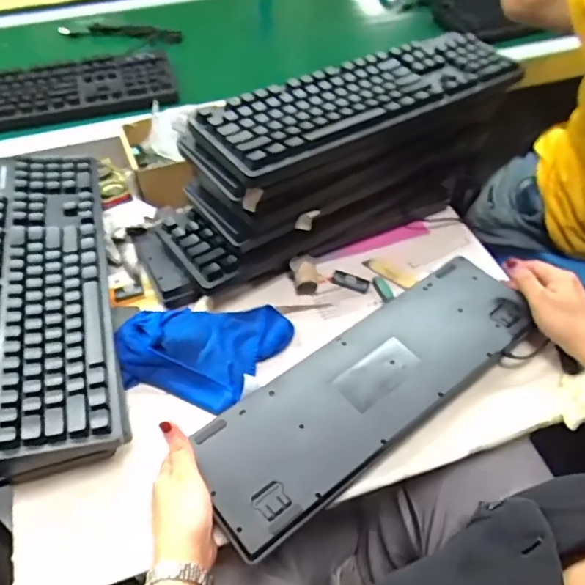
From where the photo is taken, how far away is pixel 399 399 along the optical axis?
57.5cm

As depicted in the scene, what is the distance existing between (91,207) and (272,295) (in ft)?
0.83

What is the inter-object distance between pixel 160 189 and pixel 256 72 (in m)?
0.81

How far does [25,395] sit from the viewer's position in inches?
19.80

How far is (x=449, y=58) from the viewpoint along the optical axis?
723 millimetres

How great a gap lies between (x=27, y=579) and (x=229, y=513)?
7.75 inches

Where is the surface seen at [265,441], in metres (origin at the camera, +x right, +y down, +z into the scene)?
(-0.027, 0.149, 0.544)

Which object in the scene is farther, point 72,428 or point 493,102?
point 493,102

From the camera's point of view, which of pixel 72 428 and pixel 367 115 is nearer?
pixel 72 428

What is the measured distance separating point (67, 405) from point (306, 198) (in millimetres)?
339

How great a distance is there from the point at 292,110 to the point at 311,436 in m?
0.36

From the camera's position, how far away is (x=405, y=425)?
0.56 meters

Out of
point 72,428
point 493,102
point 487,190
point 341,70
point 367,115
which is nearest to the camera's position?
point 72,428

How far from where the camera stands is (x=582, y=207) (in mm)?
967

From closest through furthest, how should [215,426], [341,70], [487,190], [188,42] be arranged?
[215,426]
[341,70]
[487,190]
[188,42]

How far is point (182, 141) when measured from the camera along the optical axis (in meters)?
0.64

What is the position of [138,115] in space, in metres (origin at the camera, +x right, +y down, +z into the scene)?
(-0.233, -0.269, 0.829)

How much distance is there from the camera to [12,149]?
0.81 metres

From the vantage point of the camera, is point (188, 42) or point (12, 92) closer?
point (12, 92)

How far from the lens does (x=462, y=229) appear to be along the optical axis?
792 mm

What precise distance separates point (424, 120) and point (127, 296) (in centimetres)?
42.9

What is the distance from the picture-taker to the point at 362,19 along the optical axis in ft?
4.13

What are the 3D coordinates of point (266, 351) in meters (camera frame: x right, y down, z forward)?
(-0.031, 0.069, 0.641)
